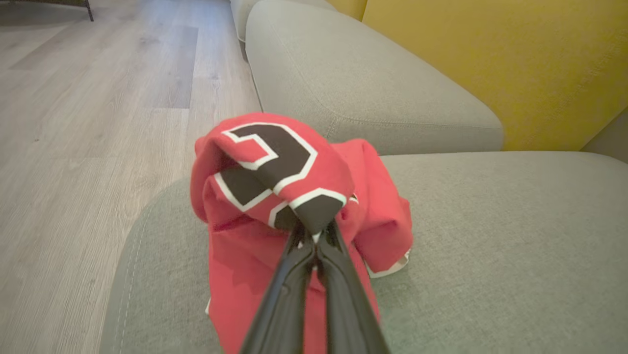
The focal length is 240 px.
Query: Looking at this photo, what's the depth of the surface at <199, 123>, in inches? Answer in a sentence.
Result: The camera is 37.3 inches from the surface at <199, 123>.
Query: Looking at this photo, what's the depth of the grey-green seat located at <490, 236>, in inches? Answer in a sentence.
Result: The camera is 10.5 inches from the grey-green seat located at <490, 236>.
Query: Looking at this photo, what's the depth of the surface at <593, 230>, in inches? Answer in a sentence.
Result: The camera is 12.4 inches from the surface at <593, 230>.
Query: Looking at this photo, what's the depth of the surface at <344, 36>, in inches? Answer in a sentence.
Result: The camera is 33.9 inches from the surface at <344, 36>.
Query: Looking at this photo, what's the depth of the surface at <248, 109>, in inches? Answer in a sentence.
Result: The camera is 43.0 inches from the surface at <248, 109>.
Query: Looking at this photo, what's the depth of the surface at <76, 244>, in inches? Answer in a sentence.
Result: The camera is 20.8 inches from the surface at <76, 244>.
